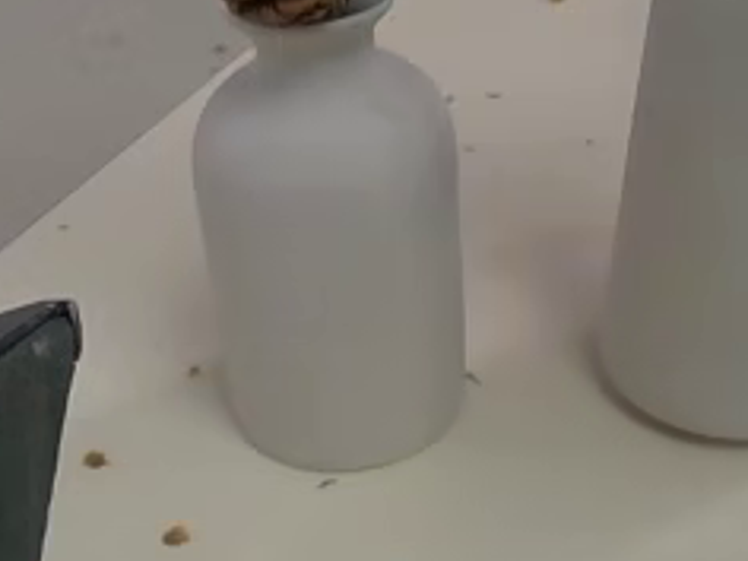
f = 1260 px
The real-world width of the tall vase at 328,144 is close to 7.3 cm.
